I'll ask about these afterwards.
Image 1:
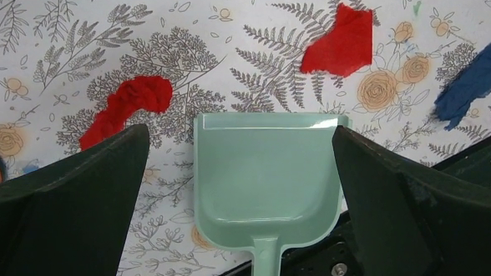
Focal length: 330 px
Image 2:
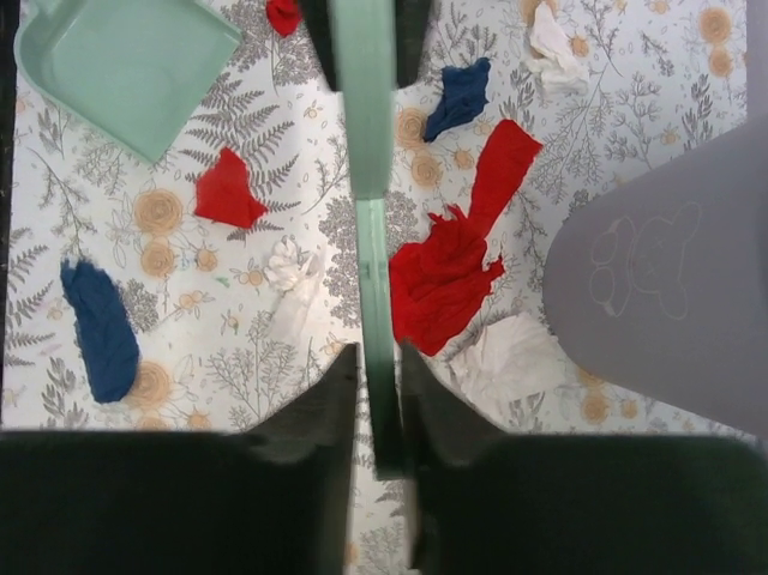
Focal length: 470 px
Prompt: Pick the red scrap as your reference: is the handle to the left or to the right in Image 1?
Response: left

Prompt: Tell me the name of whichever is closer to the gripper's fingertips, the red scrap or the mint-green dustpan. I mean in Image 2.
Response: red scrap

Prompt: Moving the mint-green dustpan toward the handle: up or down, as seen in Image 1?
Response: down

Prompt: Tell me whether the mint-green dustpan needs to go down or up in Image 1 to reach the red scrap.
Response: up

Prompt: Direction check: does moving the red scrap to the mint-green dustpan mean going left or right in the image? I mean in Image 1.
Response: left

